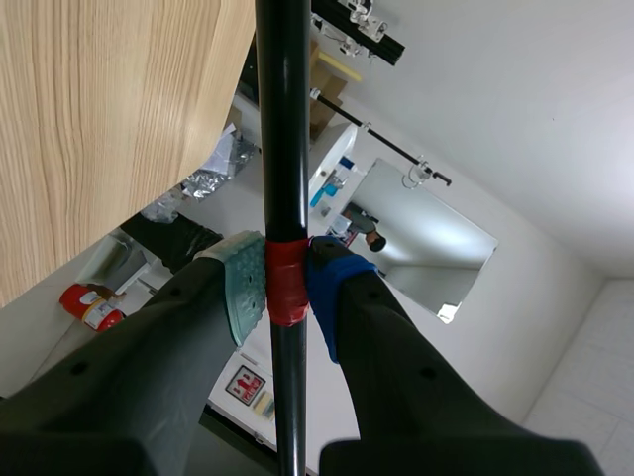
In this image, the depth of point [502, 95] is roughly 1.58 metres.
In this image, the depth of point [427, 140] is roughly 2.29 metres.
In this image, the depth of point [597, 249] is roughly 2.17 metres.
